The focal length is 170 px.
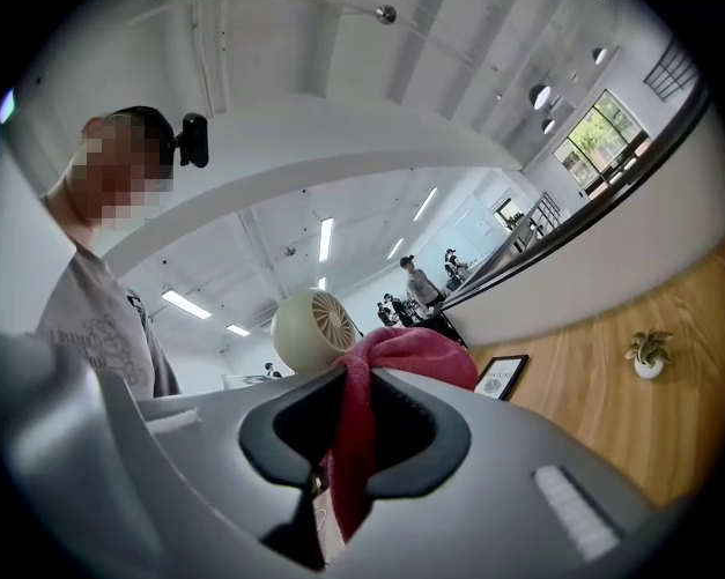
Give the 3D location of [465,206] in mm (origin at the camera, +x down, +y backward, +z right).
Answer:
(-2374, -4293, 2957)

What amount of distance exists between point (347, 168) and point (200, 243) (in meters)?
2.559

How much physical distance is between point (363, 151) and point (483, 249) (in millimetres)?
4641

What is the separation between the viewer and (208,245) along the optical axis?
2.202 meters

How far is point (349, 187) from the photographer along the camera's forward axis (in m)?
3.220

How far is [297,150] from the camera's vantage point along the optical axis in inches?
37.69

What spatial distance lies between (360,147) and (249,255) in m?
2.863

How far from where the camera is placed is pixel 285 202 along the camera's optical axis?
106.02 inches

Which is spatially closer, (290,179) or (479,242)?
(290,179)

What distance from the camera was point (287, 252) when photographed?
2759 millimetres

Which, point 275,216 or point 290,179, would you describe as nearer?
point 290,179

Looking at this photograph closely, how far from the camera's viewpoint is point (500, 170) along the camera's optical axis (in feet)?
9.985

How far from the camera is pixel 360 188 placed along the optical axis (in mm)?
3402

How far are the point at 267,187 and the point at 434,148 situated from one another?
1788 millimetres

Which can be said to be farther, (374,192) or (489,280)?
(374,192)

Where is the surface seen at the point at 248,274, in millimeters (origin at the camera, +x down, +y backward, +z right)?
(-313, -3353, -2458)

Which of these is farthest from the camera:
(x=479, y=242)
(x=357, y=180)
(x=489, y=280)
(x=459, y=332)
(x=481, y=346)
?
(x=479, y=242)

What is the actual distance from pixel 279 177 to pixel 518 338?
4.927 feet

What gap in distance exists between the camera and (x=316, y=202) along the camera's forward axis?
311.2 cm

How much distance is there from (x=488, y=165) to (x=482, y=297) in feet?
11.570

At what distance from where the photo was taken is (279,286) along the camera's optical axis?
4.500 m

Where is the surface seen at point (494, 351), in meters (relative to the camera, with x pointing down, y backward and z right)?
(0.263, -0.607, 0.548)

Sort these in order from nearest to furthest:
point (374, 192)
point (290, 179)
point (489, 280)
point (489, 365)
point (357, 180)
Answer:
point (489, 365) → point (489, 280) → point (290, 179) → point (357, 180) → point (374, 192)
